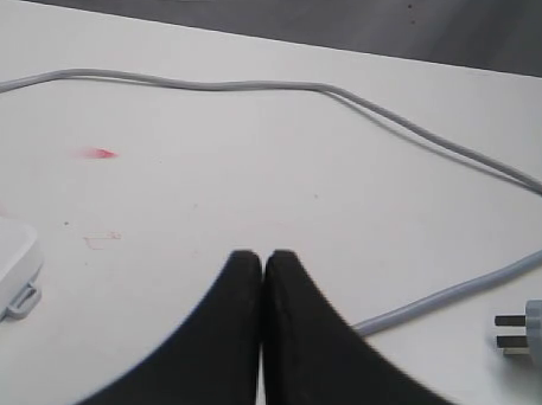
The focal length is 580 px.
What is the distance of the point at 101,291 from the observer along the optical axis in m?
0.351

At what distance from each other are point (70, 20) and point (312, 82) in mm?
316

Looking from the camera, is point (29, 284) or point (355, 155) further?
point (355, 155)

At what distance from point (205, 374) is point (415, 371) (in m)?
0.280

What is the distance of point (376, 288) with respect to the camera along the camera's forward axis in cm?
37.8

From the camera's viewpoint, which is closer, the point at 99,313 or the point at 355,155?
the point at 99,313

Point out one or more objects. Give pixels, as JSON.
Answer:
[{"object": "cord", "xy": [447, 147]}]

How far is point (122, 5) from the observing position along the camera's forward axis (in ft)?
3.805

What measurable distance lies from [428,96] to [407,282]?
11.57 inches

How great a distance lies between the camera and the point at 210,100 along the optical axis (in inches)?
22.35

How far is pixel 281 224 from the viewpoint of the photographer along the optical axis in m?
0.420

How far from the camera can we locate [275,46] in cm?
69.5

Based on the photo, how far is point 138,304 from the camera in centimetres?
34.7

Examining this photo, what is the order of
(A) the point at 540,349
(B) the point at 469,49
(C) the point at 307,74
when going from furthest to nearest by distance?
(B) the point at 469,49 > (C) the point at 307,74 > (A) the point at 540,349

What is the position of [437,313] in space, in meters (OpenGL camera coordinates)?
(0.101, -0.067, -0.366)

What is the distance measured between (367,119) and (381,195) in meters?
0.129

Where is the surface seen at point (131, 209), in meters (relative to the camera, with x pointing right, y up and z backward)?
(-0.100, -0.005, -0.418)

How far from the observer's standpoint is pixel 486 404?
317 millimetres
